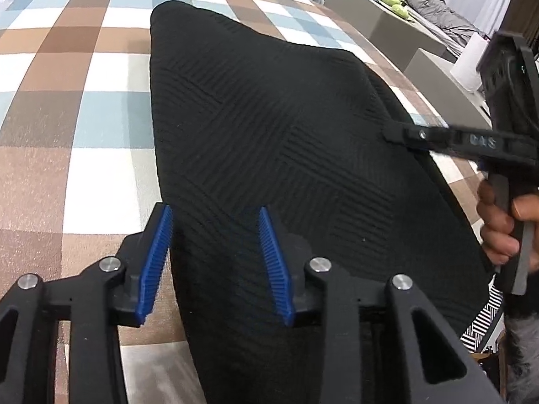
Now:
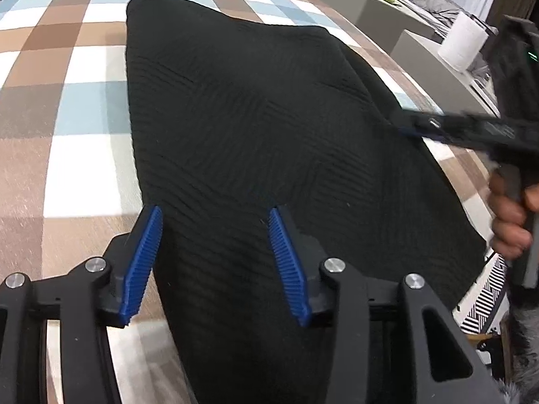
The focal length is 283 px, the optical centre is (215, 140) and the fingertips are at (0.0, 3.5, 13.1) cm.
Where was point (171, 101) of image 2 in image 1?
[199, 119]
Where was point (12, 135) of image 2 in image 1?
[28, 143]
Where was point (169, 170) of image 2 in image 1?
[188, 190]
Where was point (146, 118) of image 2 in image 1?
[170, 136]
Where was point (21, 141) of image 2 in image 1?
[38, 150]
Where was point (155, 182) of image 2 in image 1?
[174, 201]
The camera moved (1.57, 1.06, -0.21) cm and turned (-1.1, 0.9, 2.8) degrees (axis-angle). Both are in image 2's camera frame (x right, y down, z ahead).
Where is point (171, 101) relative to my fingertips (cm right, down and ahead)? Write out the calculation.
Match in image 1: (199, 119)
Lens distortion: small
Corrected for the turn = (199, 119) rotated by (1.1, -0.9, -2.8) degrees = (193, 114)
Disparity in x = 193 - 171 = 22 px
Pixels from centre = 193 - 215 = -22 px
Depth = (focal length · move right - pixels from centre · move ahead) / disparity = (283 · 1.57 - (-22) · (-0.21)) / 22 = (444.31 - 4.62) / 22 = 439.69 / 22 = 20.0 cm
Right of the camera = (x - centre x) · depth / focal length = (171 - 215) · 20.0 / 283 = -3.1 cm
Down from the camera = (y - centre y) · depth / focal length = (101 - 140) · 20.0 / 283 = -2.8 cm
From the fingertips = (right, down, depth) - fingertips = (-3.1, -2.8, 20.0) - (0.0, 3.5, 13.1) = (-3.1, -6.3, 6.9) cm
Between the fingers? no
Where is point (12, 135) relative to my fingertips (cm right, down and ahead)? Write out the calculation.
Match in image 1: (28, 143)
Lens distortion: too large to triangulate
Depth ≈ 18.9 cm
Right of the camera ≈ -16.8 cm
Down from the camera ≈ -0.4 cm
From the fingertips = (right, down, depth) - fingertips = (-16.8, -0.4, 18.9) - (0.0, 3.5, 13.1) = (-16.8, -3.9, 5.8) cm
Between the fingers? no
